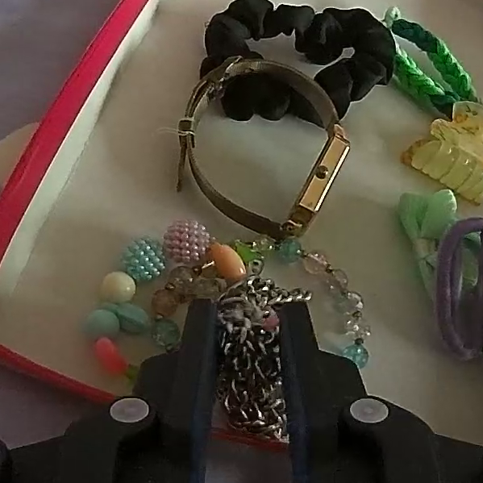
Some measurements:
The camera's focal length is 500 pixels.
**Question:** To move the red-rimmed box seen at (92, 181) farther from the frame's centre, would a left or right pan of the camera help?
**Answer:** Right

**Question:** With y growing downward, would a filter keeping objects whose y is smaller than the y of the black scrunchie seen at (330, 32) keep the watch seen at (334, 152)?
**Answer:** No

